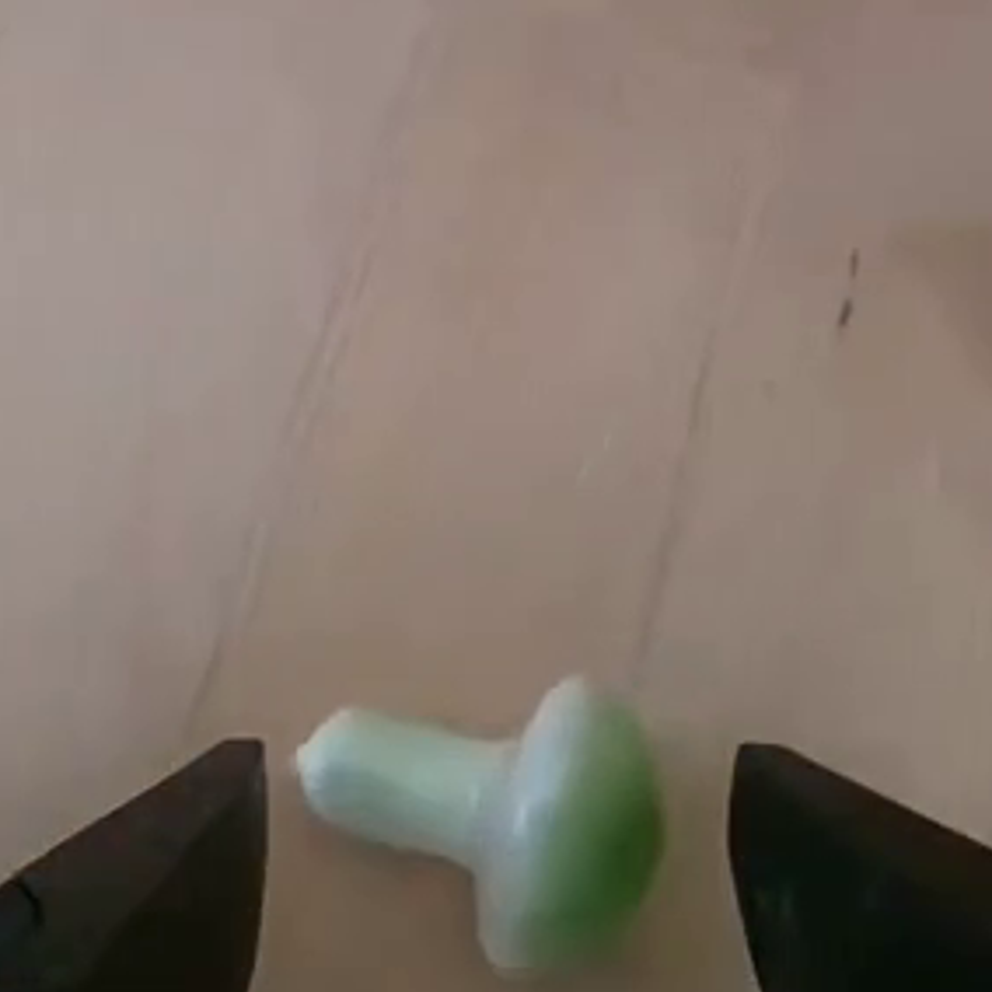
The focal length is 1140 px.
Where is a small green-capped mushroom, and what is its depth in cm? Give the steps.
Pixel: (536, 805)
Edges: (473, 742), (504, 970)
Size in pixels = √((504 − 473)² + (970 − 742)²) = 230 px
True size ≈ 2.2 cm
Depth = focal length × true size / size in pixels = 1140 × 2.2 / 230 = 10.9 cm
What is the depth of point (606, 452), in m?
0.129
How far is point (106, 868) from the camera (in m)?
0.076
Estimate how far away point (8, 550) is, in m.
0.120
